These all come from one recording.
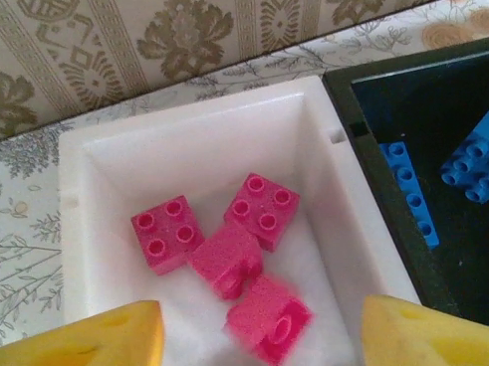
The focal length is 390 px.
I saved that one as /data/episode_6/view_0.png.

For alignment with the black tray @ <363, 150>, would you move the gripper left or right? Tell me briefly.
Easy: right.
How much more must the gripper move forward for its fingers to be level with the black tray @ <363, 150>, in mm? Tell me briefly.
Around 80 millimeters forward.
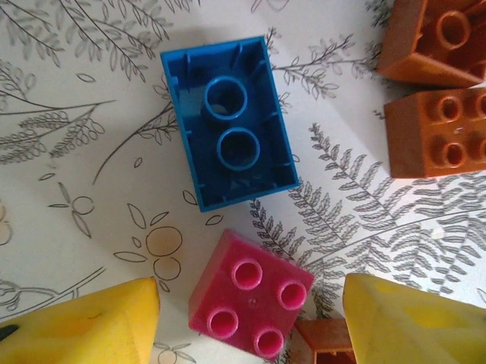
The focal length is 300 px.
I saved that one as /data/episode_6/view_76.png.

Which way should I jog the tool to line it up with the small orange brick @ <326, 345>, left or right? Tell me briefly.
Right for the small orange brick @ <326, 345>.
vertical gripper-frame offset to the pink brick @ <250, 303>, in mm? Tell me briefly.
Jog 2 millimeters down.
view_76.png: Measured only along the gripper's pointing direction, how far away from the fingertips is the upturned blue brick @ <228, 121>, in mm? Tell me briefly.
Around 21 millimeters forward.
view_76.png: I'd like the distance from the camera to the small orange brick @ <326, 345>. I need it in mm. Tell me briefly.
The camera is 97 millimeters from the small orange brick @ <326, 345>.
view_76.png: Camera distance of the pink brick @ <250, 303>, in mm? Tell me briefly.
Approximately 92 millimeters.
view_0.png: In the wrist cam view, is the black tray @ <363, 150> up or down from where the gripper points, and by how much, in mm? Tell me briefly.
Move 11 millimeters up.
